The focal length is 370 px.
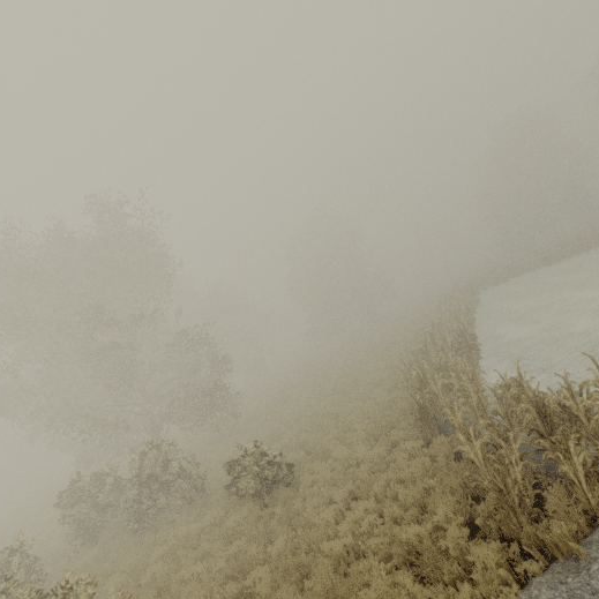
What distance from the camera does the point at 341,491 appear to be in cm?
1049

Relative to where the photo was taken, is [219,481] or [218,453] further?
[218,453]

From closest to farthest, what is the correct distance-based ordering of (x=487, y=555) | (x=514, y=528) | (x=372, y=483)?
(x=487, y=555) → (x=514, y=528) → (x=372, y=483)

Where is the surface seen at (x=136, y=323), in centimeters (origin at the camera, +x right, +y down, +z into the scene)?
(-875, 135, 2058)

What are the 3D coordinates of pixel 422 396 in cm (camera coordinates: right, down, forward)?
(434, 340, 1259)

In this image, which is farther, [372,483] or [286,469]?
[286,469]

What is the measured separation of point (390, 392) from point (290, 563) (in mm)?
10483

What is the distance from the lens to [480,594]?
5.44 meters

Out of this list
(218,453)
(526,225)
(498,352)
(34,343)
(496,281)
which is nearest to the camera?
(498,352)

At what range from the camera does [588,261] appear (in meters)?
29.8

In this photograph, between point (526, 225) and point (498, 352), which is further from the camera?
point (526, 225)

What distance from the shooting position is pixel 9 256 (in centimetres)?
2145

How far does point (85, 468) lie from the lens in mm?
28492

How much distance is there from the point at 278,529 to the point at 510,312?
70.5 feet

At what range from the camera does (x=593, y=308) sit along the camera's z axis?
1736 cm

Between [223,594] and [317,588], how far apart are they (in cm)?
312

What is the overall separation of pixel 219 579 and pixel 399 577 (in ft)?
15.9

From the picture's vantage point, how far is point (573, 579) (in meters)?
4.71

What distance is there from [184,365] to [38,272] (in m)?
9.61
